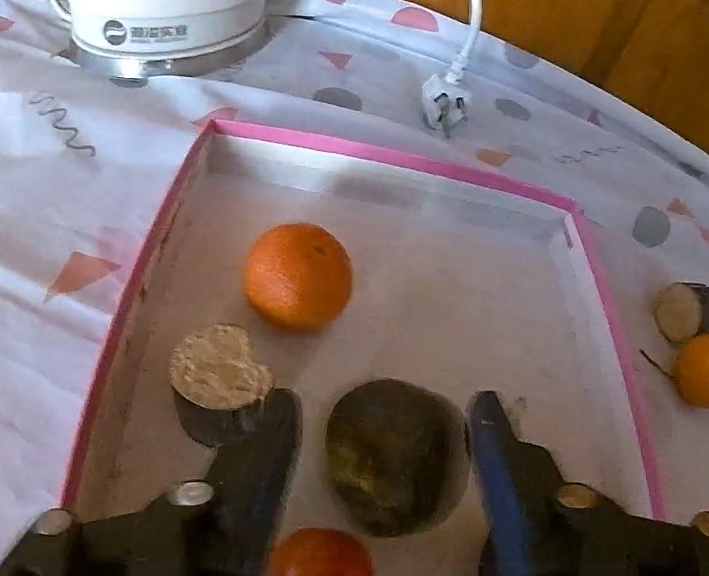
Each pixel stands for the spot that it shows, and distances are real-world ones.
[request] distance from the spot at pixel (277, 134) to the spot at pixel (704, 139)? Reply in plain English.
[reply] Looks like 16.6 in.
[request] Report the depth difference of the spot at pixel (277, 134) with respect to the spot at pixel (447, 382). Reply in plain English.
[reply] By about 1.1 in.
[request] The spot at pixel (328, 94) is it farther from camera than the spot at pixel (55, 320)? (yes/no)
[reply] Yes.
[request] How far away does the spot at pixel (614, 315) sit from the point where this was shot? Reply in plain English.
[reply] Around 7.5 in.
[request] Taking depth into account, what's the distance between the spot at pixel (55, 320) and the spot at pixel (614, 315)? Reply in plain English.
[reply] That's roughly 9.1 in.
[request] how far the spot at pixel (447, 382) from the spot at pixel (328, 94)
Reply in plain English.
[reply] Around 7.8 in.
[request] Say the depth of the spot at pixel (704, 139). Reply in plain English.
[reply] Estimated at 14.6 in.
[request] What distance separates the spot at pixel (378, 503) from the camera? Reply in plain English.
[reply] The depth is 4.0 in.
